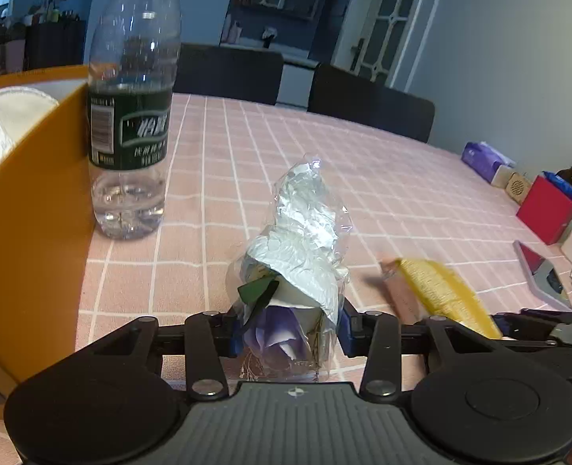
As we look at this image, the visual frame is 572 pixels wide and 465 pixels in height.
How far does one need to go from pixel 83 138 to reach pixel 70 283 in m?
0.096

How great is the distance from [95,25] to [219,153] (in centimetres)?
181.3

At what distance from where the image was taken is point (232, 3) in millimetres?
1735

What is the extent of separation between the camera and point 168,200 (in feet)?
0.876

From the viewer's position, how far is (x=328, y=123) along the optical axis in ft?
2.084

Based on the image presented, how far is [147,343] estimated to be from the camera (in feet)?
0.248

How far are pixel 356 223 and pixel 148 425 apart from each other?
297 mm

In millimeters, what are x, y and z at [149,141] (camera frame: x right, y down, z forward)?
(-90, -60, 174)

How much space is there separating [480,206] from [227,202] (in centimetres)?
49.5

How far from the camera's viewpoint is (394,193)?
0.417 metres

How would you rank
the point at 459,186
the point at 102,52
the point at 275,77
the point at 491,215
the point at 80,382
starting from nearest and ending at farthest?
the point at 80,382 → the point at 102,52 → the point at 491,215 → the point at 459,186 → the point at 275,77

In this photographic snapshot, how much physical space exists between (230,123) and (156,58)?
1.141 ft

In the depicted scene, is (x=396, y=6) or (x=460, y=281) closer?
(x=460, y=281)

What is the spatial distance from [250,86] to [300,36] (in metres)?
1.917

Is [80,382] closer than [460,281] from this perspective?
Yes

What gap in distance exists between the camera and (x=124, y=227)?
0.665ft

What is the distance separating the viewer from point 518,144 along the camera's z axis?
664 mm

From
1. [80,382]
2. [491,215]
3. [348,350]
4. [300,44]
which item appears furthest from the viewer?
[300,44]

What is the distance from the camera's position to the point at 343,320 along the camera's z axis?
11.4 cm

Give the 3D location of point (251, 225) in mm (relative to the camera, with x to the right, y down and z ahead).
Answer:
(-31, -6, 268)

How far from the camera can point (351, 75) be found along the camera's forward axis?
735 millimetres

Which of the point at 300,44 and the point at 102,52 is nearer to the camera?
the point at 102,52

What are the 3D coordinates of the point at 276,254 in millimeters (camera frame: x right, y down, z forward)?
(-4, 9, 117)
